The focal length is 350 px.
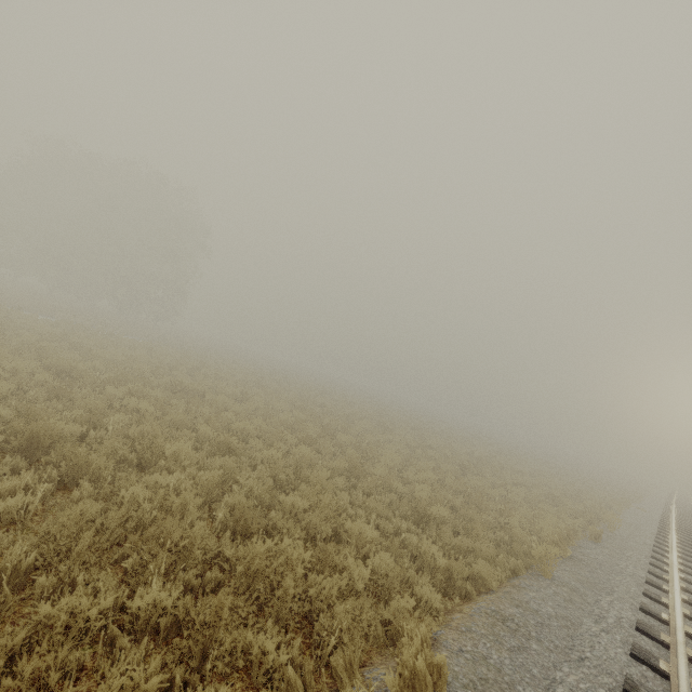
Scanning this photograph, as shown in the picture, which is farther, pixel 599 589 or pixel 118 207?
pixel 118 207

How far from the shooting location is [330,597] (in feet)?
14.2

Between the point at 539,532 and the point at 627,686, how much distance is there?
630 centimetres

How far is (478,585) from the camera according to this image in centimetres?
634

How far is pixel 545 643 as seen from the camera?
4.50 m

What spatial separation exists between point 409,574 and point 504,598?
1503 millimetres

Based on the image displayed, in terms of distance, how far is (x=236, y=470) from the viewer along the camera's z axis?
23.1 ft

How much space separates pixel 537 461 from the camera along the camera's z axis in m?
31.1

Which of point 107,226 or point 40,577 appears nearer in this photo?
point 40,577

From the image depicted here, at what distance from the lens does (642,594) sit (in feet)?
22.5

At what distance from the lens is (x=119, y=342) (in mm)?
19422

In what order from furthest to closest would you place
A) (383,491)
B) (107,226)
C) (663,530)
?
(107,226)
(663,530)
(383,491)

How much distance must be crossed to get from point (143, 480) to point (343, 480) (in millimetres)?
4745

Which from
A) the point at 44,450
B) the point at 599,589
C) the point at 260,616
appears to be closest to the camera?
the point at 260,616

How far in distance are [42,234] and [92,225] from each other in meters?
6.37

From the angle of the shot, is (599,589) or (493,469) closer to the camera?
(599,589)

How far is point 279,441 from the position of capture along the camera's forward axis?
10008mm

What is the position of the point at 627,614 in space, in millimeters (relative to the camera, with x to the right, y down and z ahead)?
(4722, 4505, 5801)

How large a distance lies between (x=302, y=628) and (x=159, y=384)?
36.4 feet

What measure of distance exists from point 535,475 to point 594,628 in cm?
1896
